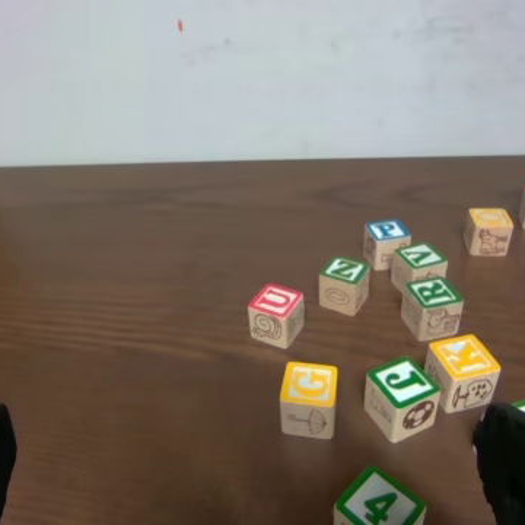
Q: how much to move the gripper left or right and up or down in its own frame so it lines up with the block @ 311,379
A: Right: 4.0 centimetres, then down: 10.6 centimetres
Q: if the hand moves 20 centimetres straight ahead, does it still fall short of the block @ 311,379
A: Nope
